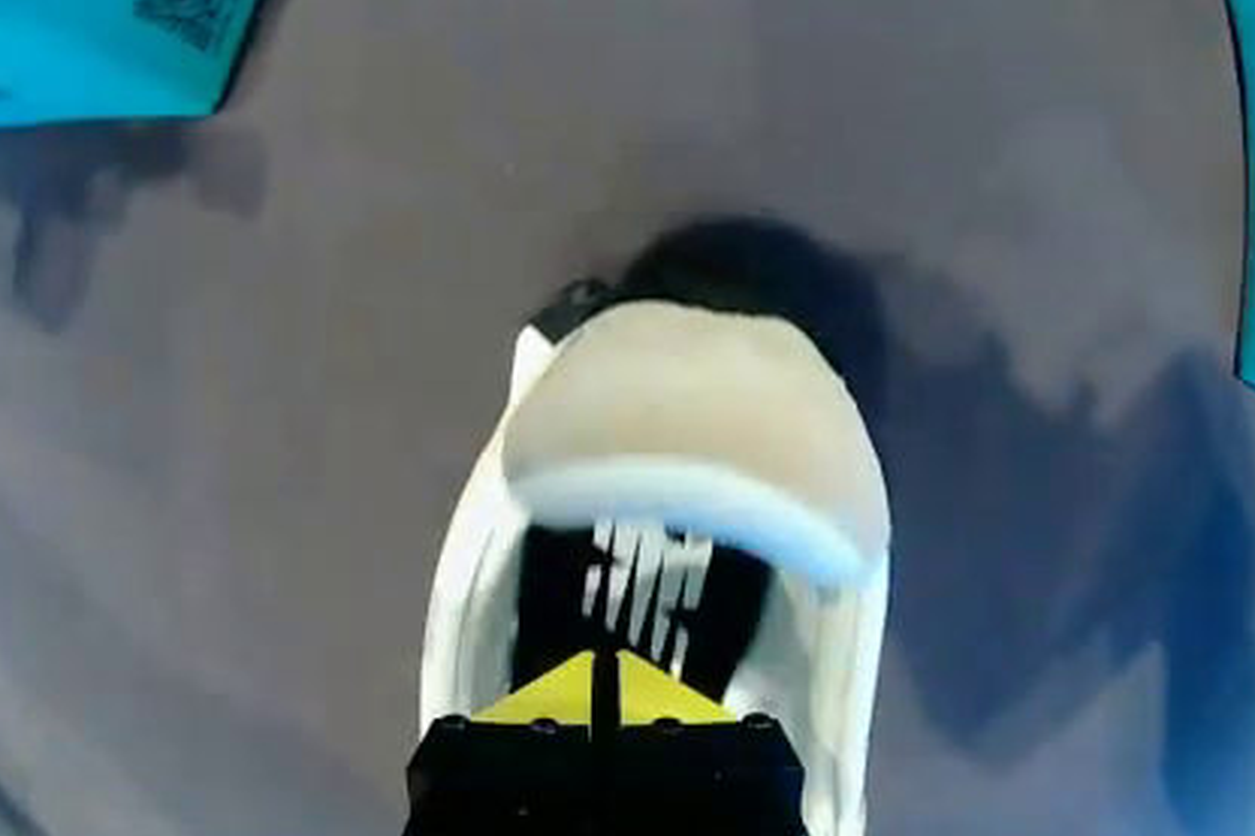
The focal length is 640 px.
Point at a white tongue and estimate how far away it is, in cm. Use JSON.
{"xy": [704, 421], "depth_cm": 7.2}
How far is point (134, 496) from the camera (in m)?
0.206
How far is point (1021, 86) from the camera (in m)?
0.159
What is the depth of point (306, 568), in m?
0.202
